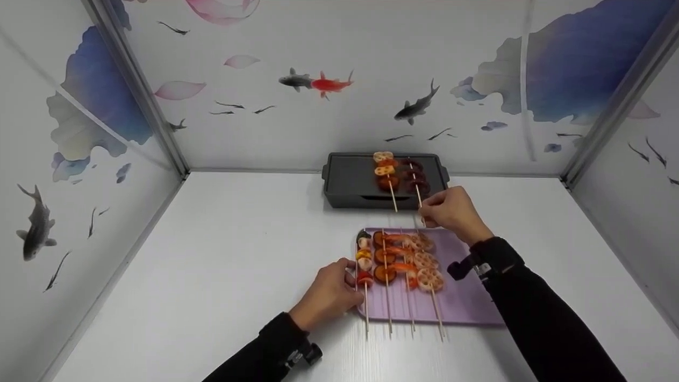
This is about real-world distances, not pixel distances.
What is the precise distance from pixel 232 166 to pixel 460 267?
0.720 metres

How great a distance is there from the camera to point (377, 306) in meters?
0.568

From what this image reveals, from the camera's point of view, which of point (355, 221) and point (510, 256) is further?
point (355, 221)

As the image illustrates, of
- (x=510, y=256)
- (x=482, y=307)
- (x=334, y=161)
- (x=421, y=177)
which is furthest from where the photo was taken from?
(x=334, y=161)

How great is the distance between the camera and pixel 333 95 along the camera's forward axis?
2.490ft

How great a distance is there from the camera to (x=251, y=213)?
751mm

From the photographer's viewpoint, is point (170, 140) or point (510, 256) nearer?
point (510, 256)

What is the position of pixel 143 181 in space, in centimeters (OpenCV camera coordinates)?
(-54.4, -2.7, 78.6)

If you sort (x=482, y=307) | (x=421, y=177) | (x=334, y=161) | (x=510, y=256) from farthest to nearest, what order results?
(x=334, y=161), (x=421, y=177), (x=482, y=307), (x=510, y=256)

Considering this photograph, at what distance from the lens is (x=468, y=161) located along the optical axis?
86.4cm

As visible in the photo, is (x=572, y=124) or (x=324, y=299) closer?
(x=324, y=299)

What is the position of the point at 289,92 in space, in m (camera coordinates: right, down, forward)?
(-0.135, -0.264, 0.763)

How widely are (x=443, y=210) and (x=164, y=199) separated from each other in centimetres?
79.7

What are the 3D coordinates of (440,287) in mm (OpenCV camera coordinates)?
(208, 197, 589)

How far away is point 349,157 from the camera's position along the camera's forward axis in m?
0.824

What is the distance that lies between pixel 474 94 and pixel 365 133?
294 millimetres

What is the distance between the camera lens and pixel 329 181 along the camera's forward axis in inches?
29.45

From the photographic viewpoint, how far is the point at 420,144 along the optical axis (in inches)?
32.86

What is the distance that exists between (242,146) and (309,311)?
0.583 m

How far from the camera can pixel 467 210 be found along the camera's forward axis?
1.759ft

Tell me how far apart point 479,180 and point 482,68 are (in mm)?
333

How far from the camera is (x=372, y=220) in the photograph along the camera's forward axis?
738mm

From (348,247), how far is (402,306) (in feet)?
0.573
